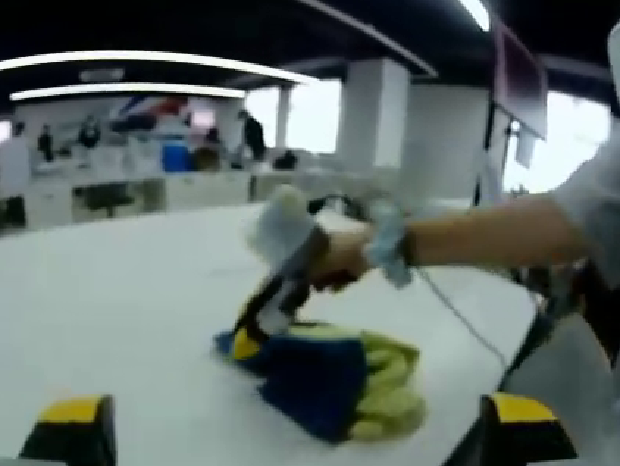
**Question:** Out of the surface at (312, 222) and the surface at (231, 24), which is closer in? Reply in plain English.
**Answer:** The surface at (312, 222) is nearer.

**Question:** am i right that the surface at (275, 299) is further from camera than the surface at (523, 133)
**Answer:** No.

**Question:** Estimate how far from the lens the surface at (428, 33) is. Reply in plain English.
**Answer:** 3.30 m or so.

